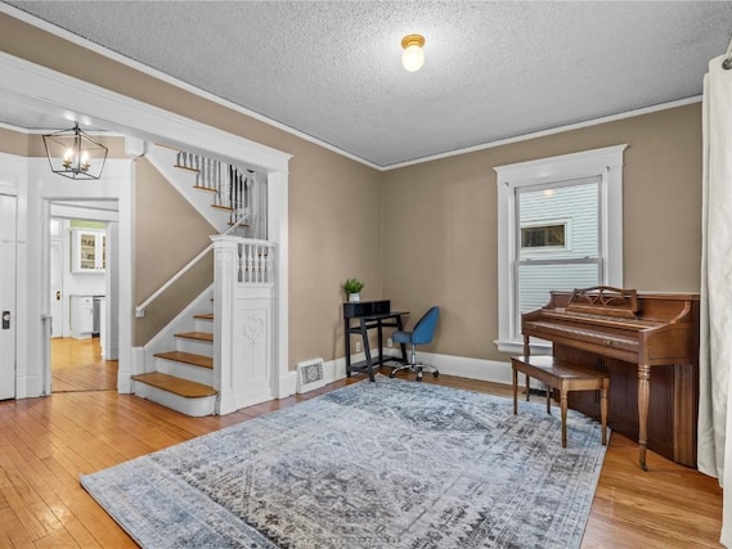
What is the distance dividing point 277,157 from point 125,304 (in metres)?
2.24

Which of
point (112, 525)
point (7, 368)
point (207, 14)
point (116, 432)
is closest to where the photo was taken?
point (112, 525)

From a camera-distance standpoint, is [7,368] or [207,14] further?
[7,368]

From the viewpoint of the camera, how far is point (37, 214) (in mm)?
3966

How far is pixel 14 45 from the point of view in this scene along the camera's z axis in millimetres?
2251

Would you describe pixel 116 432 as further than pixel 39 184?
No

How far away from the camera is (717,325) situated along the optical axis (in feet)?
7.20

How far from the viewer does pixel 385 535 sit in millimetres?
1782

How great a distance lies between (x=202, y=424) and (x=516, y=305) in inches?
131

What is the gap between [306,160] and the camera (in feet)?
14.1

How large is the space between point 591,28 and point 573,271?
229 centimetres

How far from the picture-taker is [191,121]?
3.11m

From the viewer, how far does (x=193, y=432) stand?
2.97 meters

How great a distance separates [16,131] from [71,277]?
523 cm

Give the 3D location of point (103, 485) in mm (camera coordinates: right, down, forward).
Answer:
(-1461, 1174, 2169)

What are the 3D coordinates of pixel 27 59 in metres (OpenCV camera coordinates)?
(-1.99, -1.26, 2.29)

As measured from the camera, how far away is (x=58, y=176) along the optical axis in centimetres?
402

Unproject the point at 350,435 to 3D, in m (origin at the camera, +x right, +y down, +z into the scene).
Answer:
(-0.11, 1.19, 2.90)

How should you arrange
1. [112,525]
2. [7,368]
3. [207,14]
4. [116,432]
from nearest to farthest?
[112,525], [207,14], [116,432], [7,368]

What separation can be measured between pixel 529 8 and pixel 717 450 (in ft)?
8.86

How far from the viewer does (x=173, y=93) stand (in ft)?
9.93

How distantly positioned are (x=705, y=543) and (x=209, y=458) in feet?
8.60

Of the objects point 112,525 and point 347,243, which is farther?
point 347,243
